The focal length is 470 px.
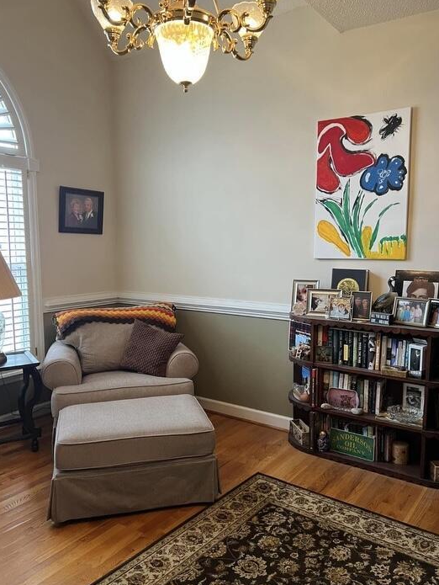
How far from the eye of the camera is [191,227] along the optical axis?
12.9 feet

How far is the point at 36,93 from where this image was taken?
3.64 metres

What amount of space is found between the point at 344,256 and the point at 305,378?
0.88 m

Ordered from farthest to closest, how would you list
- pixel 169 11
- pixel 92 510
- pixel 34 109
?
pixel 34 109
pixel 92 510
pixel 169 11

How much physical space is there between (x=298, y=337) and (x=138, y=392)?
113 cm

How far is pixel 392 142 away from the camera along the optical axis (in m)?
2.98

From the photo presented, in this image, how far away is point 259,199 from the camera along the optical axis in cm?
355

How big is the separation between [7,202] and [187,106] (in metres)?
1.58

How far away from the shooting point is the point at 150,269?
4250 mm

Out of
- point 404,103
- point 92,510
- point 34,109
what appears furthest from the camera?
point 34,109

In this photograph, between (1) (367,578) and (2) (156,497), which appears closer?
(1) (367,578)

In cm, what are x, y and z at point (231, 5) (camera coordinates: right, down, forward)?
(9, -205, 342)

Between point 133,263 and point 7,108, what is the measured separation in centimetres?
157

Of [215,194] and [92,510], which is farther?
[215,194]

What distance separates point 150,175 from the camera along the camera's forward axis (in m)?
4.14

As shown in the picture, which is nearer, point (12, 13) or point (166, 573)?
point (166, 573)

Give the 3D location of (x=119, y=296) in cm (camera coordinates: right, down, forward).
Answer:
(-94, 4, 448)

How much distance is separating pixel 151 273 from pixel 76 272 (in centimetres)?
64

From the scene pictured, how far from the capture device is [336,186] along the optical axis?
320 cm

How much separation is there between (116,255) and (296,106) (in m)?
2.10

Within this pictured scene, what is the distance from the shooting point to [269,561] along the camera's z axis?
2.12m

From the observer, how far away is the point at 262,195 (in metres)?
3.54

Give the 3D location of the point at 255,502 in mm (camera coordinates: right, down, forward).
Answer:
(196, 1149, 2591)
